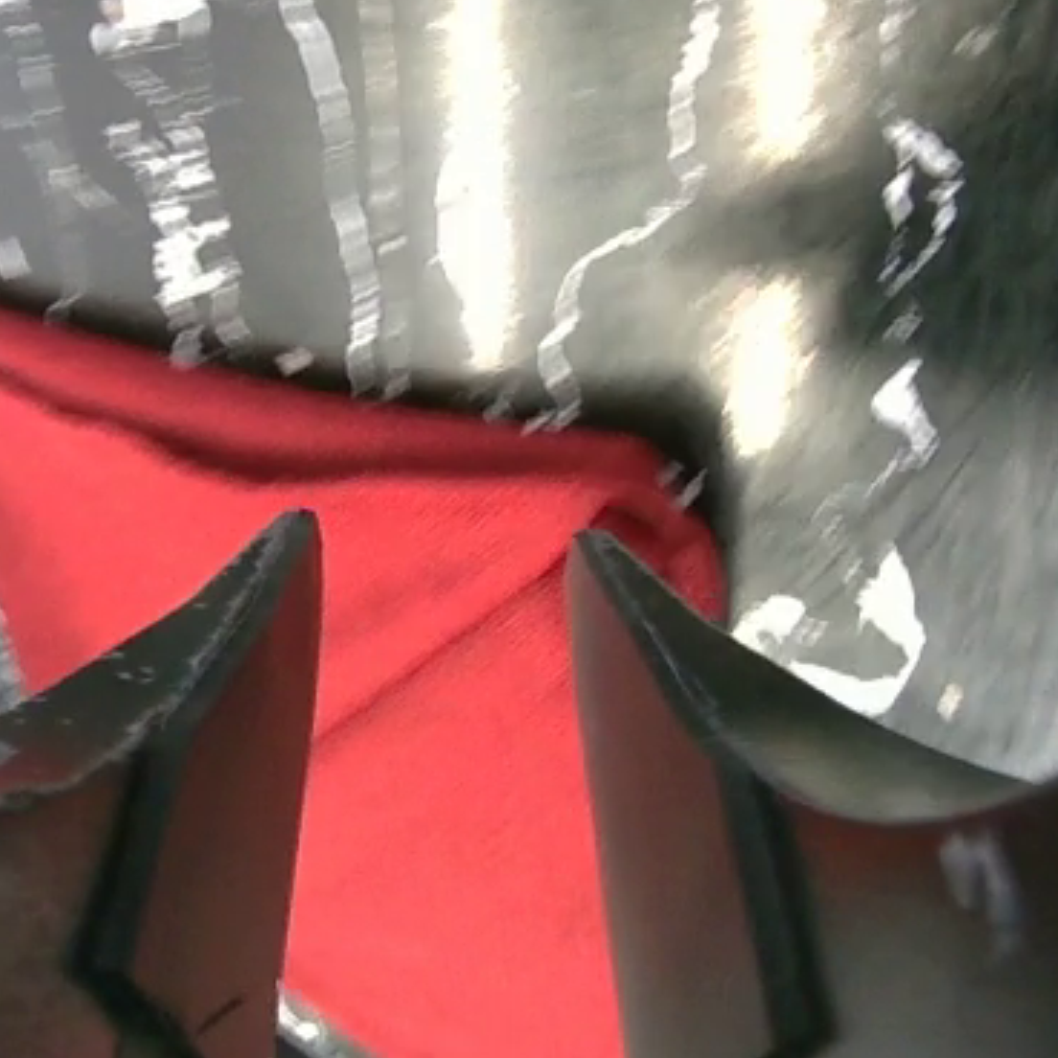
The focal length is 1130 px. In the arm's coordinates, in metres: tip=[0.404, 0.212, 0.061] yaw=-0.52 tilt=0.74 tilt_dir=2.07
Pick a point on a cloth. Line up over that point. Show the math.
Cloth: at (110, 475)
Spot straight below the gripper: (629, 398)
Gap right in the image ≈ -0.132 m
Gap up in the image ≈ -0.061 m
Image right, in the arm's axes = (cos(yaw), sin(yaw)) = (cos(-0.52), sin(-0.52)) = (0.868, -0.497)
Image up, in the arm's axes = (-sin(yaw), cos(yaw)) = (0.497, 0.868)
Move = gap right * image right + gap up * image up = -0.132 * (0.868, -0.497) + (-0.061) * (0.497, 0.868) = (-0.145, 0.013) m
Goal = tip + move = (0.404, 0.212) + (-0.145, 0.013) = (0.259, 0.225) m
Distance to move = sqrt((-0.145)^2 + 0.013^2) = 0.146 m
Lined up before the move (within 0.02 m)? 0.146 >= 0.02, so no
